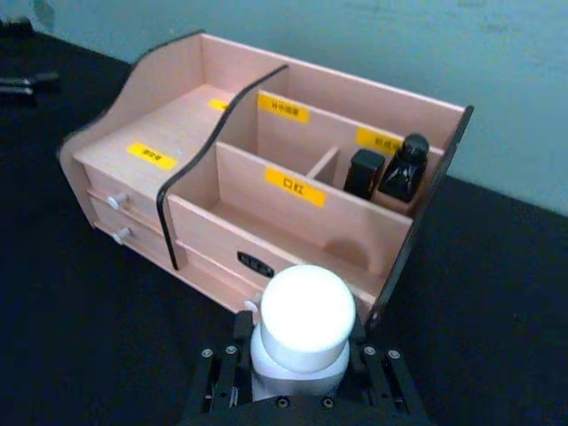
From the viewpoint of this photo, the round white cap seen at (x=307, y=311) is 12.0 cm away.
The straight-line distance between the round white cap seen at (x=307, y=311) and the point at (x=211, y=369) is 4.4 cm.
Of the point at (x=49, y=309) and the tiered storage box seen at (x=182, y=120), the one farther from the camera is the tiered storage box seen at (x=182, y=120).
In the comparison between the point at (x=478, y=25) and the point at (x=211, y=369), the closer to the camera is the point at (x=211, y=369).
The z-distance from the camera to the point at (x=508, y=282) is 32.2 cm.
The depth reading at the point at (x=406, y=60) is 38.9 cm.
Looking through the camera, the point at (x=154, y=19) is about 54.3 cm away.
